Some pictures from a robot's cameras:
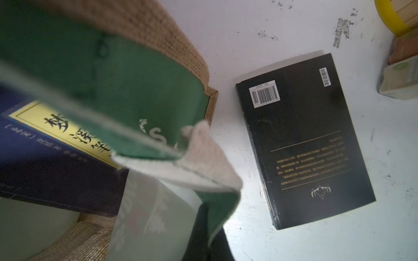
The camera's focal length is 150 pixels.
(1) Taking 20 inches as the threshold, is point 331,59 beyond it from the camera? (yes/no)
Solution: No.
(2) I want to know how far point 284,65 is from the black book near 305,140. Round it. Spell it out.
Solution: Four inches.
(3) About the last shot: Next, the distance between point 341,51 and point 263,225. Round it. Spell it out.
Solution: Eleven inches.
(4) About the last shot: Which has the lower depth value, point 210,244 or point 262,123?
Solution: Point 210,244.
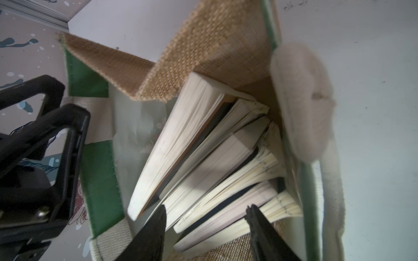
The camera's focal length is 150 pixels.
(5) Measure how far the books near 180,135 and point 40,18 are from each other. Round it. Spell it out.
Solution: Thirty-one inches.
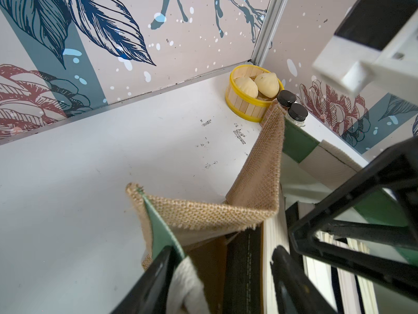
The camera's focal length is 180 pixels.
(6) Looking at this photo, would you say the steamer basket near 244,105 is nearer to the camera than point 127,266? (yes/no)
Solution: No.
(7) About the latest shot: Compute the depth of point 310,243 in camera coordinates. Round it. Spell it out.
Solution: Four inches.
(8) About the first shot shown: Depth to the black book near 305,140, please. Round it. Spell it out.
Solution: Eight inches.
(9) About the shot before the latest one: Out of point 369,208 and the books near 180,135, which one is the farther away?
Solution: Point 369,208.
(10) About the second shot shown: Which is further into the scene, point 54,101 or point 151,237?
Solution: Point 54,101.
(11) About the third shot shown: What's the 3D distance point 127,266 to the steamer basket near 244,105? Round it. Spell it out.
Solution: Sixteen inches.
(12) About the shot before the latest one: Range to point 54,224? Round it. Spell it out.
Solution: Four inches.
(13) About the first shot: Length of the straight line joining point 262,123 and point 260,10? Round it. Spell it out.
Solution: Seven inches.
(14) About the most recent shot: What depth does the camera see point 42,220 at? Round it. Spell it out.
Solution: Twelve inches.
